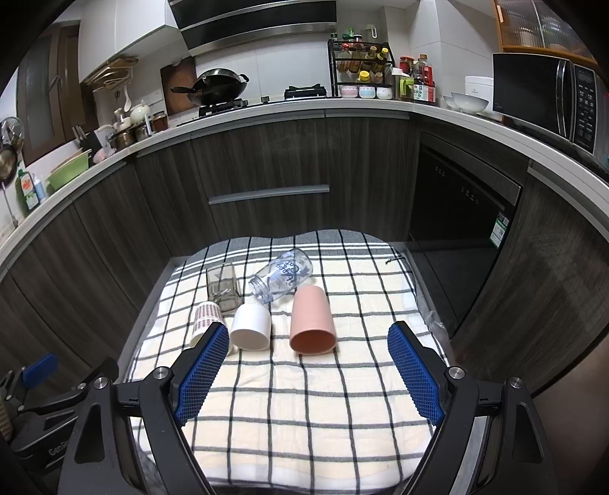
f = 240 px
Prompt: Would you say the pink cup is wider than 100 mm? True or false?
Response: False

Prompt: What's the overall length of the pink cup, in millimetres?
Response: Based on the photo, the length of the pink cup is estimated at 123 mm.

Prompt: What's the depth to the pink cup, in millimetres?
Response: The camera sees the pink cup at a depth of 342 mm.

Prompt: The pink cup at (312,322) from the checked cloth at (297,399), distance, in millimetres?
Response: The segment joining the pink cup and the checked cloth has a length of 124 mm.

